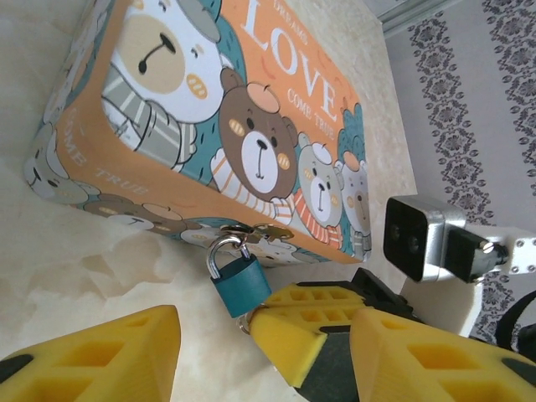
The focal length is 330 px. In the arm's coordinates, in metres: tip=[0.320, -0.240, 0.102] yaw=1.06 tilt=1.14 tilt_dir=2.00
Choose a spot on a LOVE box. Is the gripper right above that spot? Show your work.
LOVE box: at (276, 100)
Where the gripper would land: (107, 325)
Gap right in the image ≈ 0.024 m
Gap up in the image ≈ 0.098 m
Image right, in the arm's axes = (cos(yaw), sin(yaw)) = (cos(1.06), sin(1.06)) = (0.489, 0.872)
Image up, in the arm's axes = (-sin(yaw), cos(yaw)) = (-0.872, 0.489)
Move = gap right · image right + gap up · image up = 0.024 · (0.489, 0.872) + 0.098 · (-0.872, 0.489) = (-0.074, 0.069) m
Target = tip + move = (0.320, -0.240) + (-0.074, 0.069) = (0.246, -0.171) m
Distance to move = √((-0.074)² + 0.069²) = 0.101 m
Lined up (within 0.02 m)? 0.101 ≥ 0.02, so no
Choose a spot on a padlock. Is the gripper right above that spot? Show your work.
Padlock: at (240, 286)
Where the gripper would land: (107, 325)
Gap right in the image ≈ 0.043 m
Gap up in the image ≈ 0.019 m
Image right, in the arm's axes = (cos(yaw), sin(yaw)) = (cos(1.06), sin(1.06)) = (0.489, 0.872)
Image up, in the arm's axes = (-sin(yaw), cos(yaw)) = (-0.872, 0.489)
Move = gap right · image right + gap up · image up = 0.043 · (0.489, 0.872) + 0.019 · (-0.872, 0.489) = (0.004, 0.047) m
Target = tip + move = (0.320, -0.240) + (0.004, 0.047) = (0.324, -0.193) m
Distance to move = √(0.004² + 0.047²) = 0.047 m
Lined up (within 0.02 m)? 0.047 ≥ 0.02, so no
